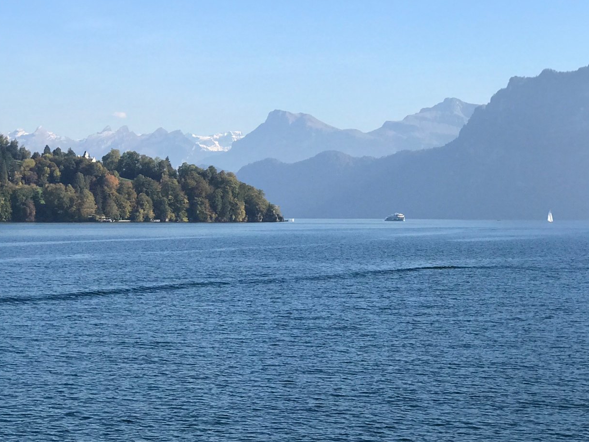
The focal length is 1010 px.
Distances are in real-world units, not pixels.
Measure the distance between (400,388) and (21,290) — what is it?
115 feet

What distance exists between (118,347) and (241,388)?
1050 centimetres

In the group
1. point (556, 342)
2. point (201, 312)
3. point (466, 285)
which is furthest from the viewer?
point (466, 285)

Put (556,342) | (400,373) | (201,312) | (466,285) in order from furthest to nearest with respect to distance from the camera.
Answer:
(466,285)
(201,312)
(556,342)
(400,373)

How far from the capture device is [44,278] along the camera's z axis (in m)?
67.3

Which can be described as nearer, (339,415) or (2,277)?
(339,415)

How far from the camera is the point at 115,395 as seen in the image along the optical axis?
1192 inches

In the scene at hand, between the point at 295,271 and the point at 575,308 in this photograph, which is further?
the point at 295,271

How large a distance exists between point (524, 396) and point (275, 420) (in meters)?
7.73

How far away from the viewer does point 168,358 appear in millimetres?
37324

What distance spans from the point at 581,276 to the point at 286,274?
2171cm

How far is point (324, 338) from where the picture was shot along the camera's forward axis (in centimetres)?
4198

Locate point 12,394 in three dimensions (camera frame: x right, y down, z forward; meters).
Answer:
(-8.45, 5.20, 30.34)

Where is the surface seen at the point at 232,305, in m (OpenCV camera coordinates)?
(-3.33, 4.57, 54.35)

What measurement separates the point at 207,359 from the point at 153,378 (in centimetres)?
405

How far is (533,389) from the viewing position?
99.4ft

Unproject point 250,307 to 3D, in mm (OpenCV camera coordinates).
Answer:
(-2325, 4611, 53913)

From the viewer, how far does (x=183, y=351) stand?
128 feet

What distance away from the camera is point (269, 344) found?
40352 mm

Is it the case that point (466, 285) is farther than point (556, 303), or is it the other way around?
point (466, 285)

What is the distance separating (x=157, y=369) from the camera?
34.8 metres

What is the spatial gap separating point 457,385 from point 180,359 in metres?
10.9

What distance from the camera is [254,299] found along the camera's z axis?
2264 inches
